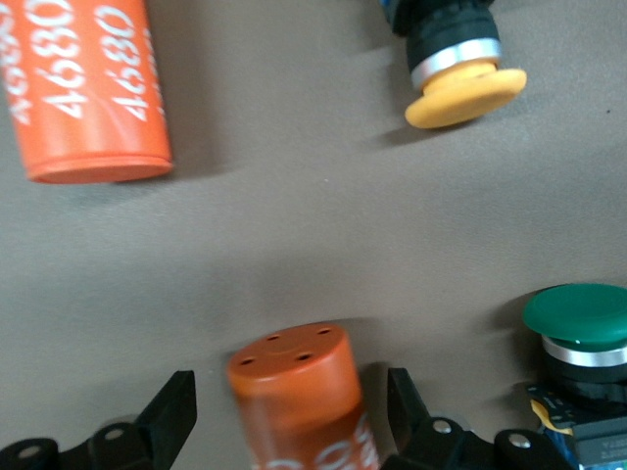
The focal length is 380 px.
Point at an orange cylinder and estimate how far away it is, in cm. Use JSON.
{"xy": [295, 381], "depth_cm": 12.0}
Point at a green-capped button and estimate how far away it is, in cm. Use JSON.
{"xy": [580, 313], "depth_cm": 13.0}
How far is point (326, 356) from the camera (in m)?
0.125
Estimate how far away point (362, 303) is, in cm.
15.5
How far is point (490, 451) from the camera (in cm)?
10.4
